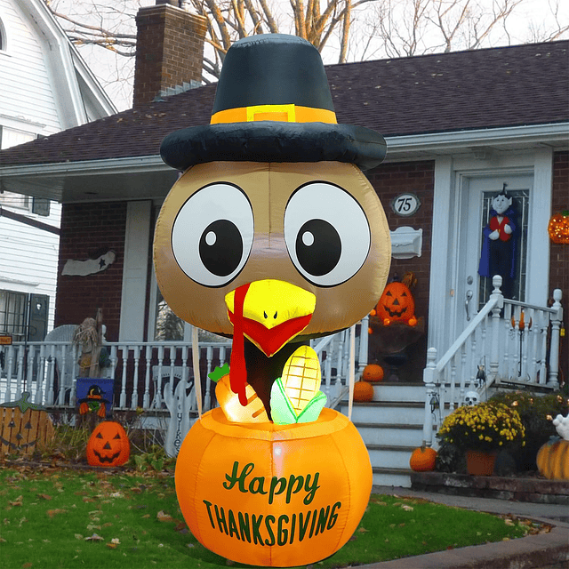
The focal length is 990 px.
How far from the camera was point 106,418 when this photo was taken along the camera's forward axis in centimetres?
1026

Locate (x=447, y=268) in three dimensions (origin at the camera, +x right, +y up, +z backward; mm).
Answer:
(1764, 178, -10695)

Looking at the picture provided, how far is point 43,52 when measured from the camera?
2183 cm

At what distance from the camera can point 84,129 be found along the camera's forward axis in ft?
45.9

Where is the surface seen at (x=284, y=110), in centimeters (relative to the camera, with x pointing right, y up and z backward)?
(0, 83, -471)

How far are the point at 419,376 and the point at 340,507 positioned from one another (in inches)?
240

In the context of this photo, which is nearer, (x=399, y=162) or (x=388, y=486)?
(x=388, y=486)

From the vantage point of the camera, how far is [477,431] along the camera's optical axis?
8.24 metres

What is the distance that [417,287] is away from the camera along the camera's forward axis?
35.4 ft

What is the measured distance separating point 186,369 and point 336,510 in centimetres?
635

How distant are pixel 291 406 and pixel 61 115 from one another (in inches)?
749

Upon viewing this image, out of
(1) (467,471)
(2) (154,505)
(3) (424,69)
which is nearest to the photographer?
(2) (154,505)

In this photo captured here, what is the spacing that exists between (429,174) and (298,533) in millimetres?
7017

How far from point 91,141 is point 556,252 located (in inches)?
251

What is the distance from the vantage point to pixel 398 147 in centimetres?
1053

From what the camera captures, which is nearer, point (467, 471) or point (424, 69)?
point (467, 471)

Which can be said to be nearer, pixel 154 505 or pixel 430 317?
pixel 154 505

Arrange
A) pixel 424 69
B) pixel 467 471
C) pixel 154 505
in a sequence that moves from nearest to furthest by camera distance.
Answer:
pixel 154 505, pixel 467 471, pixel 424 69

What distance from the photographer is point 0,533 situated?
597cm

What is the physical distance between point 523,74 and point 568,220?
9.56 feet

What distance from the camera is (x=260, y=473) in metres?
4.46

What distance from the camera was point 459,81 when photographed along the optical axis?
40.2 ft

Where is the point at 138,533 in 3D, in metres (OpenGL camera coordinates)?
(-0.89, -1.52, -6.04)
